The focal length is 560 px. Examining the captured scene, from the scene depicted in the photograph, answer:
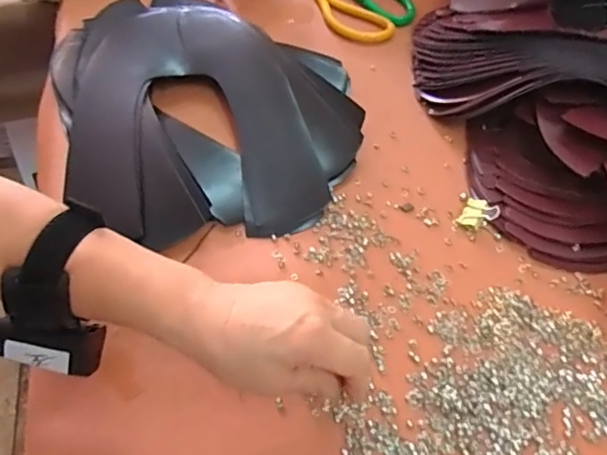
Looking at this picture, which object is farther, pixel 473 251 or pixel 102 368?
pixel 473 251

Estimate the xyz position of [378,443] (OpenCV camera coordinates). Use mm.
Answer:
(49, 143, 370)

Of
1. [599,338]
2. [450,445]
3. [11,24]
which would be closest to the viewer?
[450,445]

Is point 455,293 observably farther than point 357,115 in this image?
No

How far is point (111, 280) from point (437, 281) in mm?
247

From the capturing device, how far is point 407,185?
49.2 cm

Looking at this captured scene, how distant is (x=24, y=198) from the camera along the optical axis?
0.320 metres

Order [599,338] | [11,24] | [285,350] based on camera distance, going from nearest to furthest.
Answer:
1. [285,350]
2. [599,338]
3. [11,24]

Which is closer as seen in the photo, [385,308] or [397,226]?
[385,308]

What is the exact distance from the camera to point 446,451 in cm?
36.8

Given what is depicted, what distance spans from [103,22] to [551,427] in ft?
1.767

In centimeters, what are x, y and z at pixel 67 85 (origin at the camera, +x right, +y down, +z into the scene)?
(-22.4, -13.5, 52.4)

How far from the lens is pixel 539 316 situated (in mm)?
423

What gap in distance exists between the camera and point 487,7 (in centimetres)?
56.2

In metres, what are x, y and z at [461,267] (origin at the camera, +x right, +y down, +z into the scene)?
(0.126, 0.031, 0.446)

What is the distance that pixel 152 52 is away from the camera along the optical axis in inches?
20.93

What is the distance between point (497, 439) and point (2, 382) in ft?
3.464

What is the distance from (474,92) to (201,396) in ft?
1.142

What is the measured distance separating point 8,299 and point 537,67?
433 millimetres

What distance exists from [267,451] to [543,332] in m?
0.218

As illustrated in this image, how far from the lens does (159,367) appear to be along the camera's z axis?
0.394m

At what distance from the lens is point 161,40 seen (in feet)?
1.779

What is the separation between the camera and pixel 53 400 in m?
0.377
